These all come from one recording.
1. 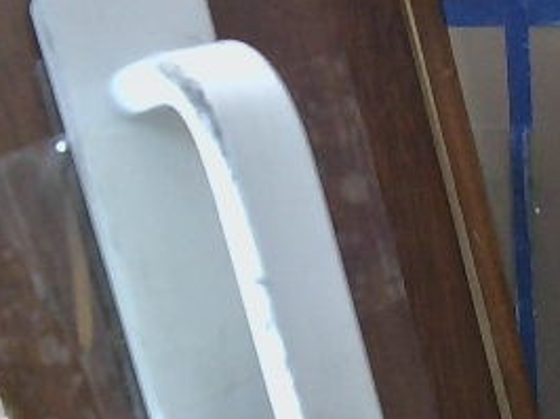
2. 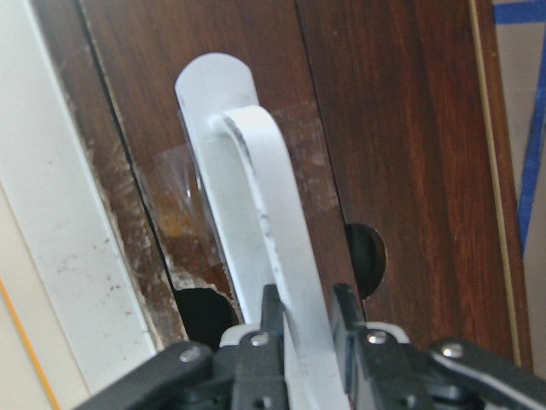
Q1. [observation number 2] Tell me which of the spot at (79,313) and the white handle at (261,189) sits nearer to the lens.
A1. white handle at (261,189)

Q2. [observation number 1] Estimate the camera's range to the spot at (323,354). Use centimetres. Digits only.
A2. 13.3

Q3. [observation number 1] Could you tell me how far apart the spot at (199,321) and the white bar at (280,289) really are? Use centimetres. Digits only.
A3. 2.7

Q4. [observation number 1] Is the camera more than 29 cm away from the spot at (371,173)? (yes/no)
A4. No.

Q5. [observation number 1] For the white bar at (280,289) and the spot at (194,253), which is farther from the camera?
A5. spot at (194,253)

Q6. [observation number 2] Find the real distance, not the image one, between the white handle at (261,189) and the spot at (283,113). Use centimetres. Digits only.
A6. 5.3

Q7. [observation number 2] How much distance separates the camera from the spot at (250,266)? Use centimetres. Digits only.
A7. 15.5

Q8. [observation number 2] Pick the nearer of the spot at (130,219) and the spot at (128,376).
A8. spot at (128,376)

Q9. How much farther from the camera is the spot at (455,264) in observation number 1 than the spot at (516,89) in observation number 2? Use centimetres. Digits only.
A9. 11.4

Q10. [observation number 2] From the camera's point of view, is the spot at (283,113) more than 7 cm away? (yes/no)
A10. Yes.

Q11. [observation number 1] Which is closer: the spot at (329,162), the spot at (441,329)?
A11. spot at (329,162)

